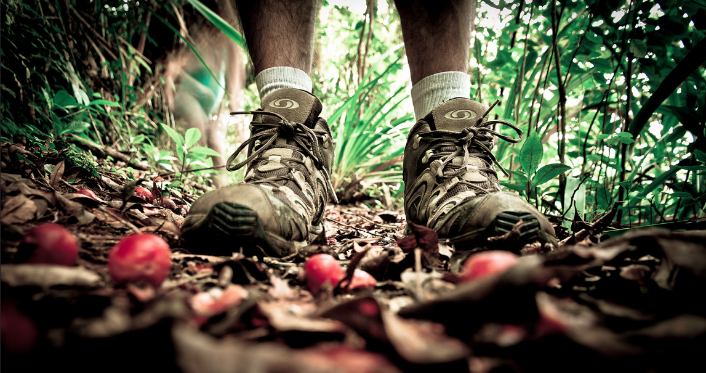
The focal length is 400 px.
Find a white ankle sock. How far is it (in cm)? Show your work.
Position in the image: (439, 90)
Edges: (412, 103), (470, 76)
Span in the image = √((470 − 412)² + (103 − 76)²) = 64 px
True span ≈ 9.3 cm
Distance = focal length × true span / span in the image = 400 × 9.3 / 64 = 58.1 cm
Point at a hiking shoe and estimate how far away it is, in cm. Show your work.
Position in the image: (271, 183)
Edges: (224, 254), (320, 103)
Span in the image = √((320 − 224)² + (254 − 103)²) = 179 px
True span ≈ 20.5 cm
Distance = focal length × true span / span in the image = 400 × 20.5 / 179 = 45.8 cm
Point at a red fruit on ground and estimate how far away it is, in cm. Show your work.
Position in the image: (140, 259)
Edges: (108, 262), (171, 257)
Span in the image = √((171 − 108)² + (262 − 257)²) = 63 px
True span ≈ 4.2 cm
Distance = focal length × true span / span in the image = 400 × 4.2 / 63 = 26.7 cm
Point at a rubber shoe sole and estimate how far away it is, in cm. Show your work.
Position in the image: (503, 229)
Edges: (439, 240), (553, 238)
Span in the image = √((553 − 439)² + (240 − 238)²) = 114 px
True span ≈ 10.6 cm
Distance = focal length × true span / span in the image = 400 × 10.6 / 114 = 37.2 cm
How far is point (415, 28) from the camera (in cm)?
59.5
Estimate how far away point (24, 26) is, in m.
0.663
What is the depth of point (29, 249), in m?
0.272
